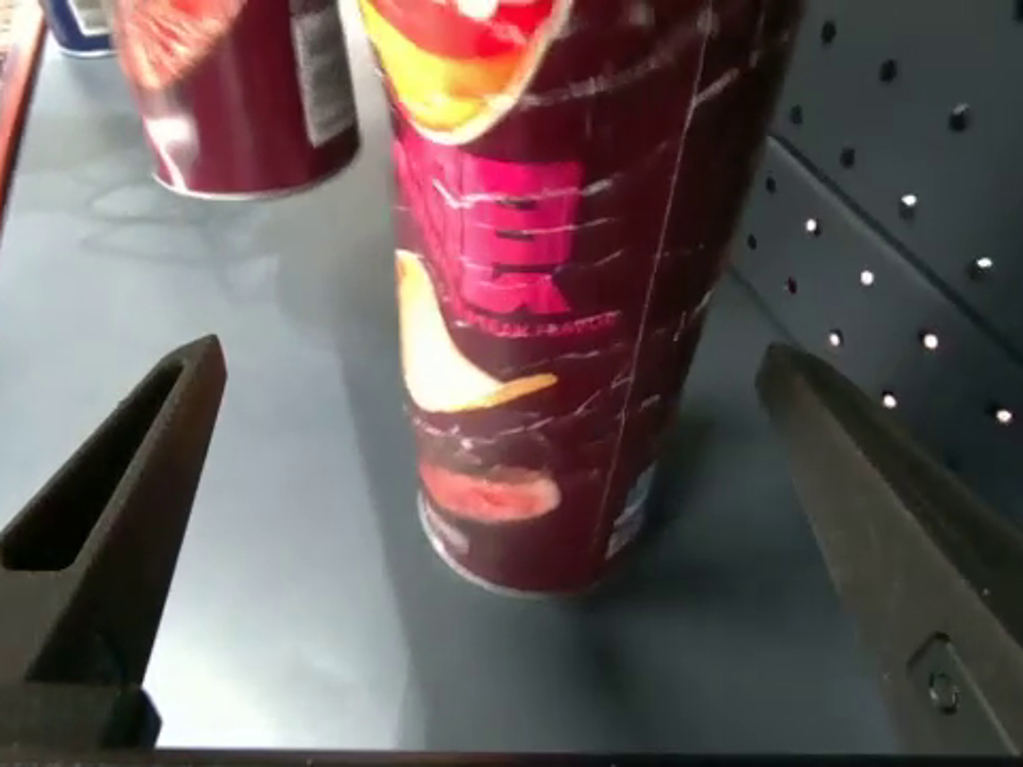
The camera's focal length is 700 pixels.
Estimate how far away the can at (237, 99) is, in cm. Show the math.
Real span: about 6.2 cm
Opposite edges: (137, 99), (352, 99)
Span in pixels = 352 - 137 = 215 px
Distance = focal length * real span / span in pixels = 700 * 6.2 / 215 = 20.2 cm
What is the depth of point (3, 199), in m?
0.345
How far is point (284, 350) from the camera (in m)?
0.280
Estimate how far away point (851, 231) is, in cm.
21.2
